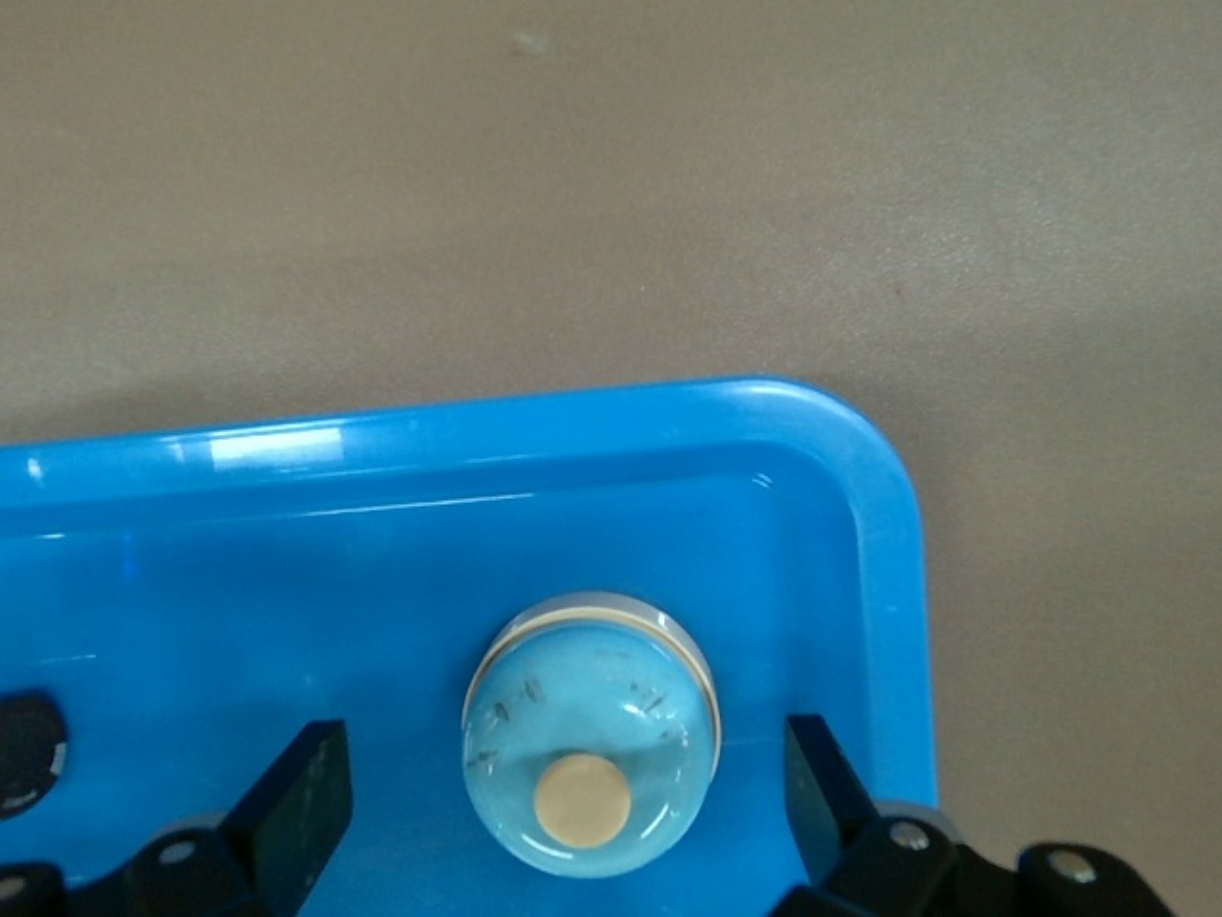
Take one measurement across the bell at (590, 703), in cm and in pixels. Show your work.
Real size: about 6.4 cm
Edges: (590, 593), (590, 877)
Size in pixels = 877 - 593 = 284 px
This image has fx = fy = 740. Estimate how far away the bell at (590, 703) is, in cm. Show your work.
Distance = focal length * real size / size in pixels = 740 * 6.4 / 284 = 16.7 cm
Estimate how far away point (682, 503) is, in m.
0.189
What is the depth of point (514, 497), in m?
0.190
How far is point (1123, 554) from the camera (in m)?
0.188
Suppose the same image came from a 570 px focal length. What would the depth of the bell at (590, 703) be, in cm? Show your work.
Distance = focal length * real size / size in pixels = 570 * 6.4 / 284 = 12.8 cm
